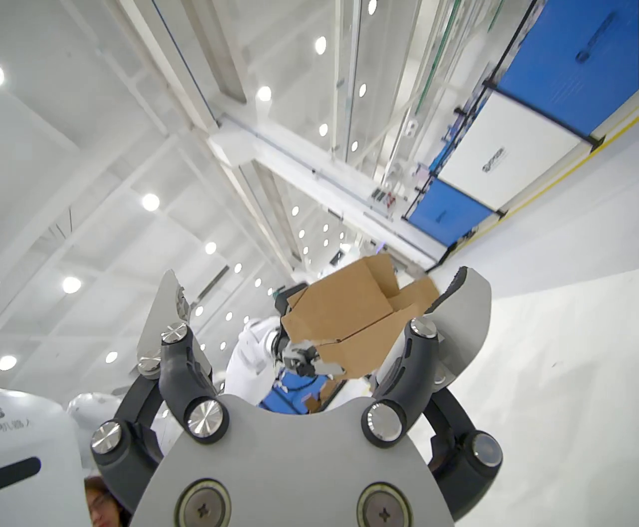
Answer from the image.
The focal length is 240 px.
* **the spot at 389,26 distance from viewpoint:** 364.7 centimeters
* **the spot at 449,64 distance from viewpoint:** 365.7 centimeters
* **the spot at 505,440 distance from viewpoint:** 25.3 centimeters
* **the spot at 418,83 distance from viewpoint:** 417.3 centimeters
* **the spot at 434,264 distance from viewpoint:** 410.0 centimeters
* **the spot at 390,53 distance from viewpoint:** 398.8 centimeters
